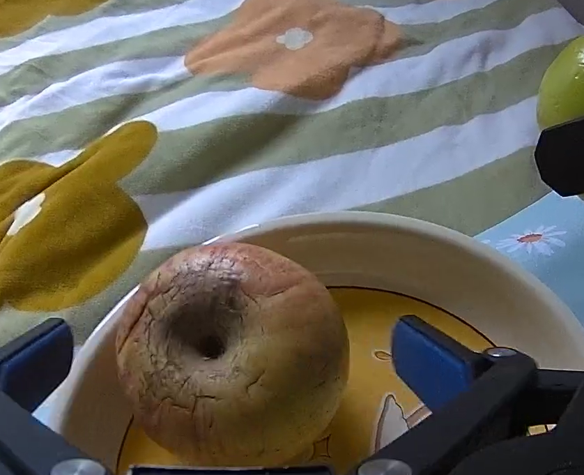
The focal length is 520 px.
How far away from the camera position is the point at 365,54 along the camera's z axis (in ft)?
2.05

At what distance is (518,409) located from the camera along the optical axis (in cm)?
8.9

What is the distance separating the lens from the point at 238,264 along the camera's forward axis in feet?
0.48

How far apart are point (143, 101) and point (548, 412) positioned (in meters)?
0.58

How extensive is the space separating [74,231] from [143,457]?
0.32m

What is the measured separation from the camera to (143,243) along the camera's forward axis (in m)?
0.45

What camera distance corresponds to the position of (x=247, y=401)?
0.439 ft

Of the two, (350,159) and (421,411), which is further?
(350,159)

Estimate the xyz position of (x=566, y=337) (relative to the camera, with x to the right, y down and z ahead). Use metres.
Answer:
(0.103, 0.038, 0.173)

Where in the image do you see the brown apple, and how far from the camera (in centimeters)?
(233, 352), 13.8 centimeters

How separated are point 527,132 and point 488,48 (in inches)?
6.51

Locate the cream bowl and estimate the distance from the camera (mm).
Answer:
(482, 254), 191 mm

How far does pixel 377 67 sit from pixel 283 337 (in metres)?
0.54

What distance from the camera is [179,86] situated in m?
0.60

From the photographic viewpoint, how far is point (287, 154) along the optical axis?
1.726 ft

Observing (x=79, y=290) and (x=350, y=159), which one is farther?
(x=350, y=159)

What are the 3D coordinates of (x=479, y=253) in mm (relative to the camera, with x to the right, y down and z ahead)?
(73, 7, 192)

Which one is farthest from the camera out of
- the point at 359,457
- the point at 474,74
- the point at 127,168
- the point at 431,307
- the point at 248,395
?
the point at 474,74

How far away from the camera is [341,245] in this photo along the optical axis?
0.20 metres
